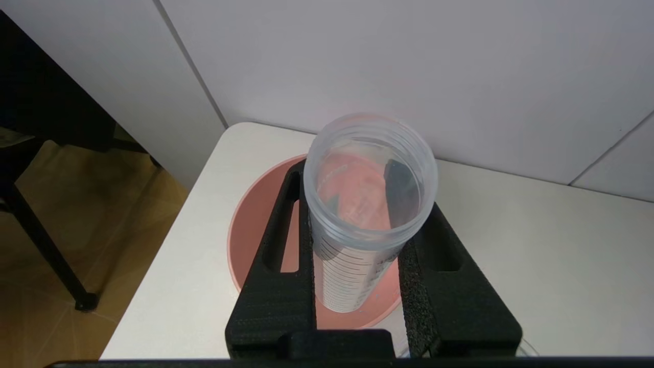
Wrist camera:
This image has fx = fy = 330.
I'm checking: the point at [125, 225] further than 300 centimetres from the camera?
a. No
b. Yes
a

Compute the depth of the point at [52, 298] in camera coordinates.
a. 29 centimetres
b. 114 centimetres
c. 58 centimetres
b

Give me the depth of the point at [232, 92].
a. 17 centimetres
b. 37 centimetres
b

I want to know how far the point at [623, 194] is from the camera.
a. 32 centimetres
b. 67 centimetres
c. 15 centimetres
d. 140 centimetres
a

camera-to-point at [262, 63] minus camera-to-point at [461, 345]?
a. 13 centimetres
b. 25 centimetres
b

If I'm looking through this camera, how far away is the point at [297, 132]?
a. 40 centimetres
b. 86 centimetres
c. 187 centimetres
a

